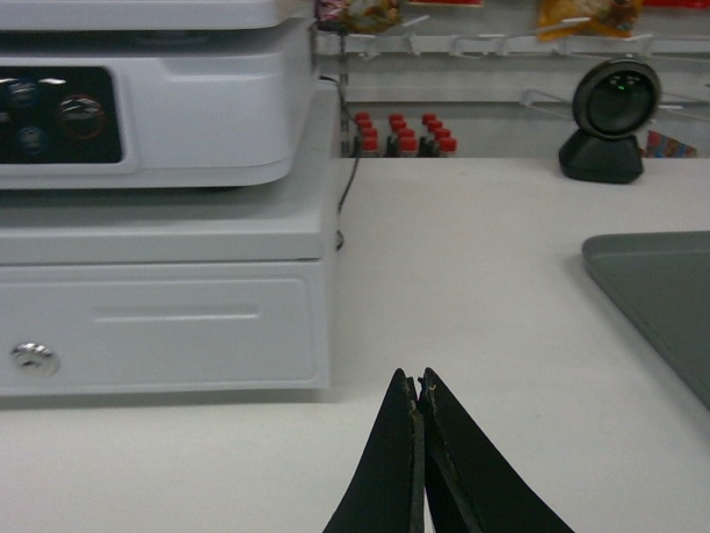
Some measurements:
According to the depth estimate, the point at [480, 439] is 0.08 m from the camera.
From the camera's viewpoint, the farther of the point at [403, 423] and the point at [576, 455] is the point at [576, 455].
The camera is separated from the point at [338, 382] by 0.28 m.
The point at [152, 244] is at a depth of 0.21 m.
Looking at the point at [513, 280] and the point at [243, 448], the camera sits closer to the point at [243, 448].
